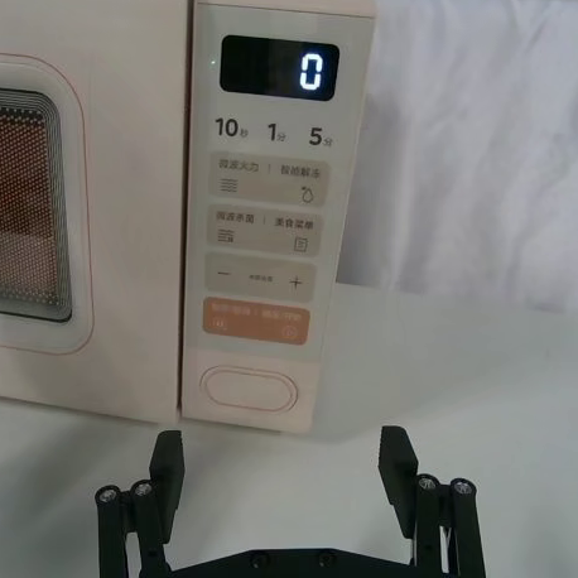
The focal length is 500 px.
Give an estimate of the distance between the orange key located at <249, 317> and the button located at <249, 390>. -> approx 4.9 cm
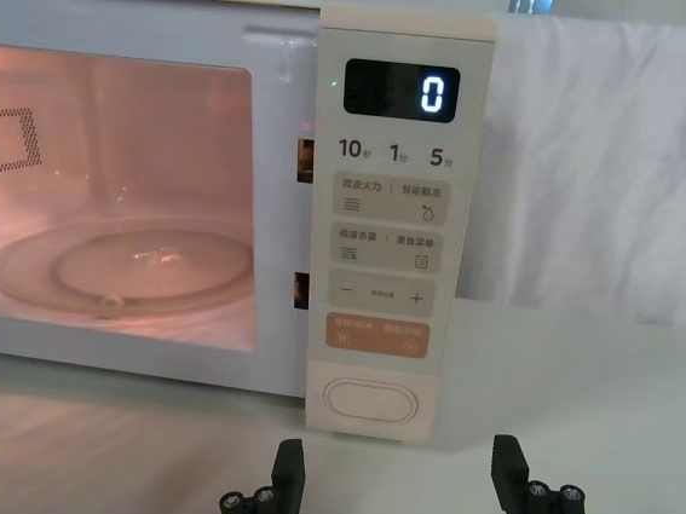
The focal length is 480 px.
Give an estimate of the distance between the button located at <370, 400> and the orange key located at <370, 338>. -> approx 4.4 cm
